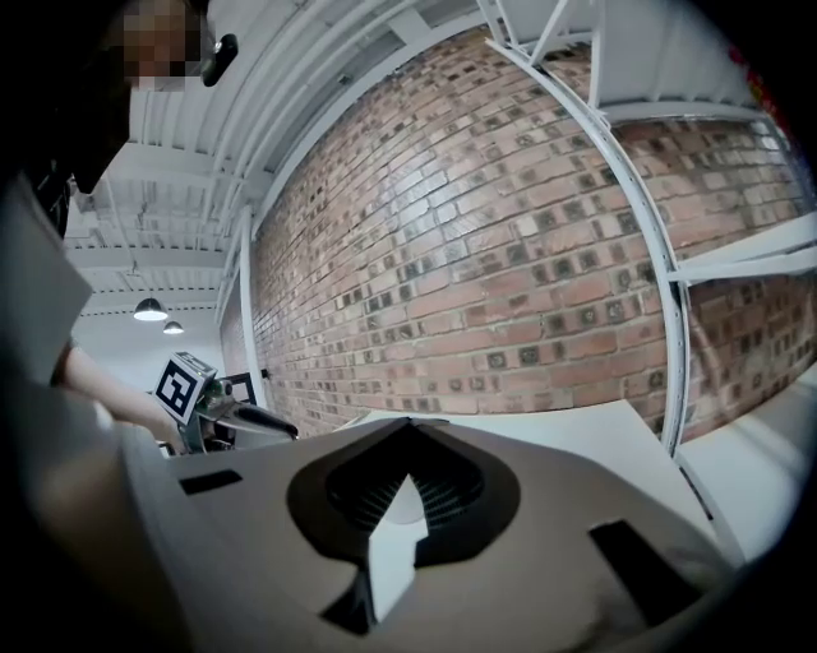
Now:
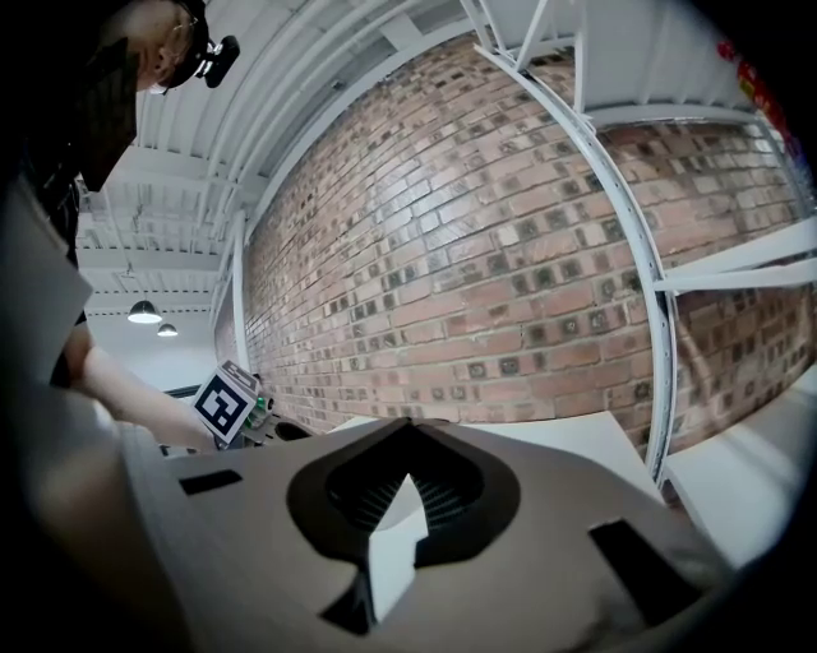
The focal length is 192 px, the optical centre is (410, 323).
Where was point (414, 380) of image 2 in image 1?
[431, 372]
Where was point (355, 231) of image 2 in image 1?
[368, 223]
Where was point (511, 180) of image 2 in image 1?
[528, 172]
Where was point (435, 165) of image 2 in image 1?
[451, 156]
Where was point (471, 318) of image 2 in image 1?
[491, 308]
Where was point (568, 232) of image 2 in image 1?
[585, 224]
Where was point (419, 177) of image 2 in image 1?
[435, 169]
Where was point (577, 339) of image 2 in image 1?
[595, 329]
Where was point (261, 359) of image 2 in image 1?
[269, 354]
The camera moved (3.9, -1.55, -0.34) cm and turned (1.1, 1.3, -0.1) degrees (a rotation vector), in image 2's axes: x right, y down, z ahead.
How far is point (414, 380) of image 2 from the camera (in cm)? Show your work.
Match in image 1: (431, 372)
Lens distortion: small
Without the rotation = (431, 372) rotated by (-1.1, -1.3, 0.1) degrees = (427, 376)
Shift in x = 427 - 414 = 13 px
Pixels from centre = 427 - 410 = 17 px
Depth = (focal length × move right - pixels from centre × move ahead) / shift = (192 × 3.9 - 17 × (-0.34)) / 13 = (748.8 - (-5.78)) / 13 = 754.58 / 13 = 58.0 cm
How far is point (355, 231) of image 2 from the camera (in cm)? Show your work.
Match in image 1: (368, 223)
Lens distortion: too large to triangulate
Depth ≈ 68.7 cm
